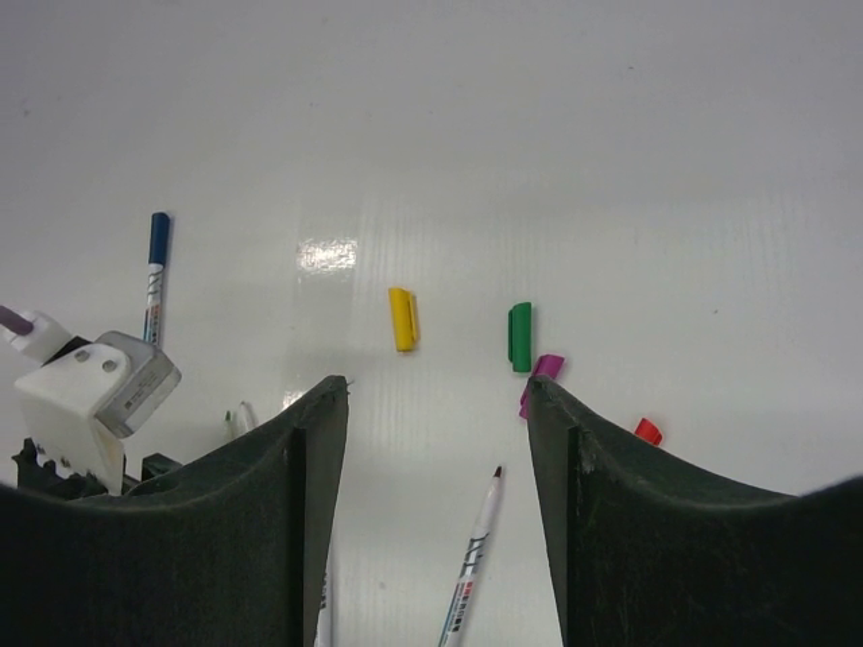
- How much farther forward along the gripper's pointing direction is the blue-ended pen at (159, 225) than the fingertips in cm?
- 24.2 centimetres
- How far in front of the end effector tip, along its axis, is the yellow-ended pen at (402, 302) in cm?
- 14.8 centimetres
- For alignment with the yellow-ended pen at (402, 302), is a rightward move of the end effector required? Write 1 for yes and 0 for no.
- 0
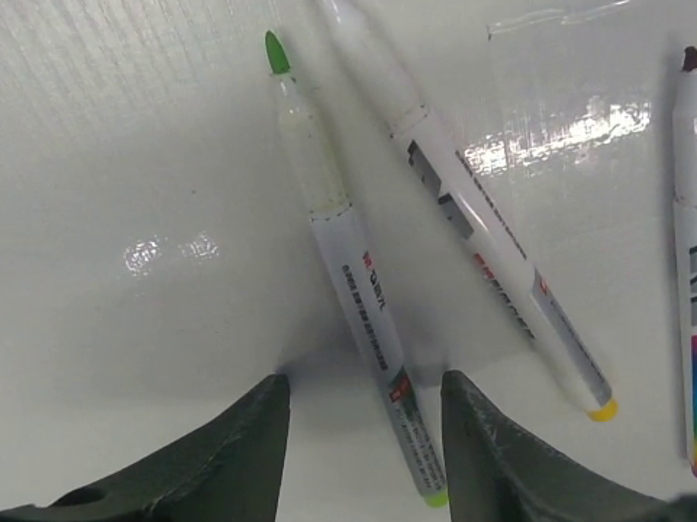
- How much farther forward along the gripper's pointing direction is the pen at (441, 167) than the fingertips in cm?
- 1.2 centimetres
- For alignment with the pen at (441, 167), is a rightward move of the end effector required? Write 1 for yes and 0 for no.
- 1
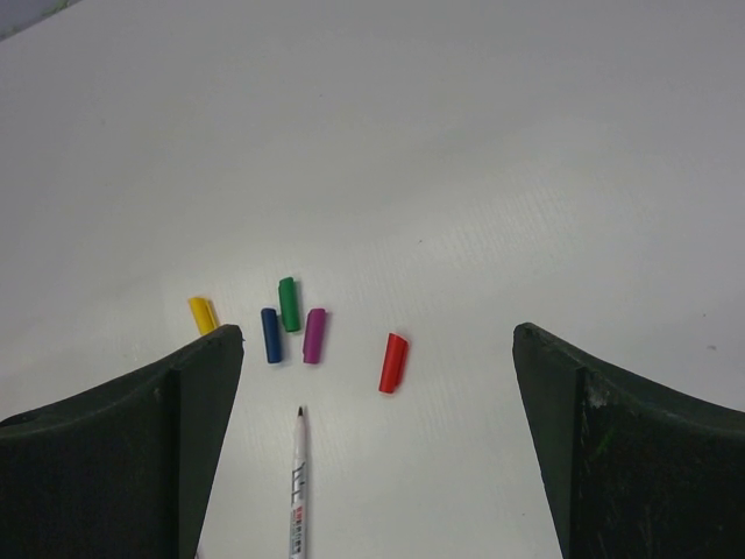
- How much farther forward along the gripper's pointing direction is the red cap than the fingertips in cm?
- 8.5 centimetres
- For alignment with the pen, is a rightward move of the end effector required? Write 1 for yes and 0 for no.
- 0
